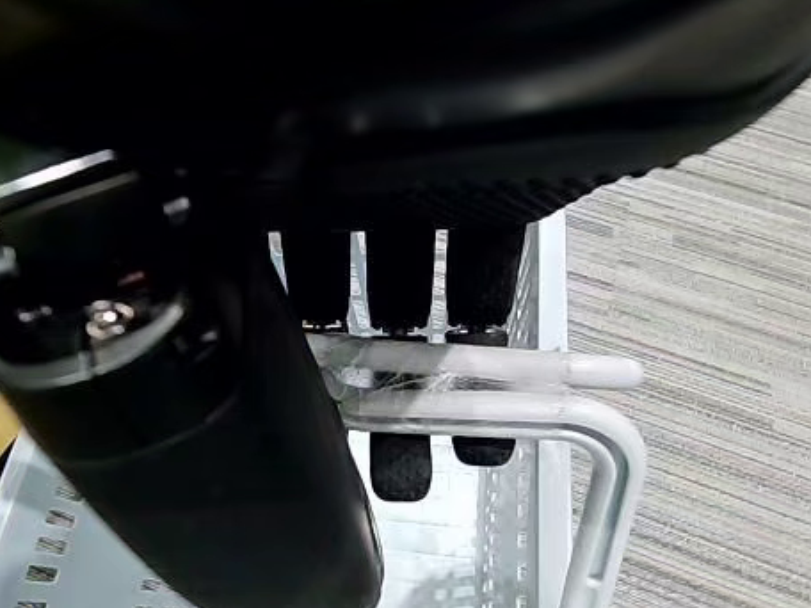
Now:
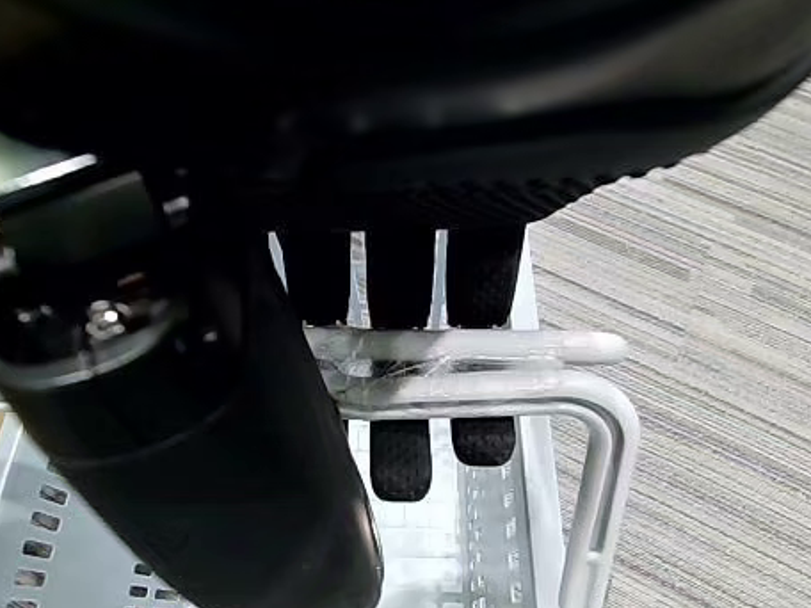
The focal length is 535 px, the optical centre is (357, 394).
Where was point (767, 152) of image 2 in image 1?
hidden
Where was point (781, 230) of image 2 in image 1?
[699, 180]
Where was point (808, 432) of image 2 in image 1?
[741, 369]
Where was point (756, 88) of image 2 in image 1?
on the gripper
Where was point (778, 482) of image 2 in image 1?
[717, 419]
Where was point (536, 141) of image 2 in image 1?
on the gripper
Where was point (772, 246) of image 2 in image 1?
[692, 196]
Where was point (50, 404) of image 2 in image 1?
on the gripper
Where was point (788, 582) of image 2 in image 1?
[735, 511]
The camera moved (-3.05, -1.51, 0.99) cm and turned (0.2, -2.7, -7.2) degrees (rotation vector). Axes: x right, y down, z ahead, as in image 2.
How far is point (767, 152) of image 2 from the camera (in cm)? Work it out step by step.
Same point in image 1: hidden, so can't triangulate
Depth by eye ≈ 108.6 cm
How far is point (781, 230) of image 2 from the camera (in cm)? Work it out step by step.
Same point in image 1: (699, 180)
Lens distortion: small
With the camera's turn undone = (699, 180) rotated by (-0.2, 2.7, 7.2) degrees = (760, 223)
Shift in x = 760 − 781 = -21 px
Pixels from centre = 760 − 357 = 403 px
Depth = (focal length × move right − pixels from centre × move ahead) / shift = (535 × (-3.05) − 403 × 0.99) / (-21) = (-1631.75 − 398.97) / (-21) = -2030.72 / (-21) = 96.7 cm
